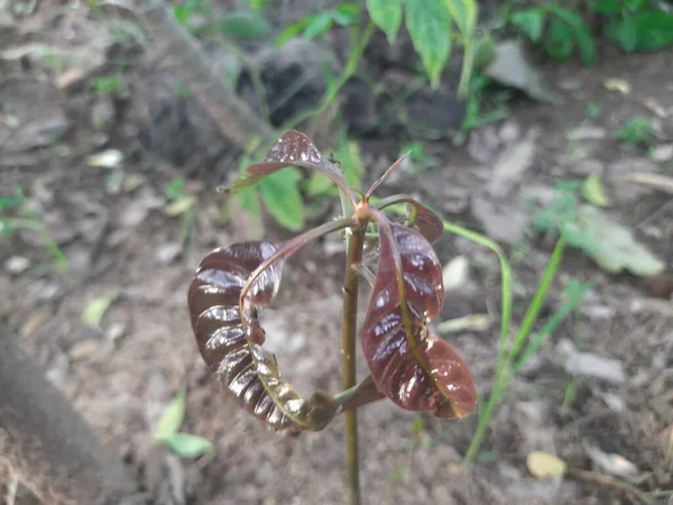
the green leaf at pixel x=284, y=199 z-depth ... 653 mm.
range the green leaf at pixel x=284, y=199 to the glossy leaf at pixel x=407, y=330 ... 353 mm.
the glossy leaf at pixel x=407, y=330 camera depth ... 316 mm.
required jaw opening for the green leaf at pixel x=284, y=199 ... 30 mm.
